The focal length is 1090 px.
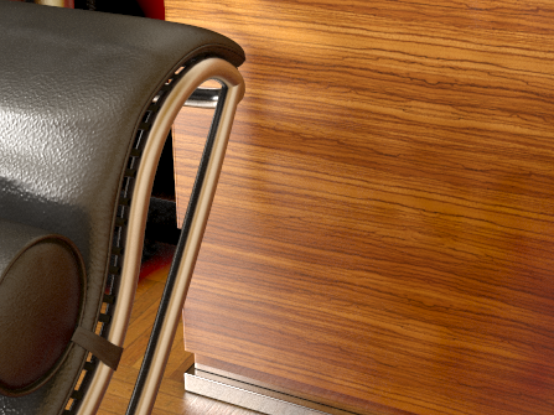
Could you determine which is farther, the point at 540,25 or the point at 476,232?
the point at 476,232

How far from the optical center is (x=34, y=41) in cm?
105

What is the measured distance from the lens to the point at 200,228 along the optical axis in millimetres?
1094

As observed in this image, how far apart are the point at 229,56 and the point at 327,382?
0.76 m

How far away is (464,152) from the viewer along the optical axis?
4.80 feet

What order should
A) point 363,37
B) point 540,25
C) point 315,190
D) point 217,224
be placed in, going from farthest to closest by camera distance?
point 217,224
point 315,190
point 363,37
point 540,25

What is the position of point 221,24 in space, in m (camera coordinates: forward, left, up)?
(1.55, 0.08, 0.26)

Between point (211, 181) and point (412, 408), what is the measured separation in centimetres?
71

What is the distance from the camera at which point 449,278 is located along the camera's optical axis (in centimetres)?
155

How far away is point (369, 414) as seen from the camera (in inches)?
69.2

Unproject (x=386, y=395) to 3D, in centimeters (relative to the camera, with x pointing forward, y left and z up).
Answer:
(169, -16, -27)

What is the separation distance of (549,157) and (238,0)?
18.8 inches

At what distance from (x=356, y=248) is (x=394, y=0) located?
381 millimetres

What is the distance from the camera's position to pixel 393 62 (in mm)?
1453

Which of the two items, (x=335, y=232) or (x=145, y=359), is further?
(x=335, y=232)

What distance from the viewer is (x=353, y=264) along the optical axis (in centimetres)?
162

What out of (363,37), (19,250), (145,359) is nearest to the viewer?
(19,250)

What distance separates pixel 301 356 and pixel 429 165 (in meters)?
0.41

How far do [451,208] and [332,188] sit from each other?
18 cm

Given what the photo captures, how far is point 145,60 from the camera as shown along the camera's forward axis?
100 cm

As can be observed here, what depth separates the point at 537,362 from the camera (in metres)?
1.55

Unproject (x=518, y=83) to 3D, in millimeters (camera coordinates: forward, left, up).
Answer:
(1384, -309, 156)

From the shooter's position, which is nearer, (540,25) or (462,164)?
(540,25)
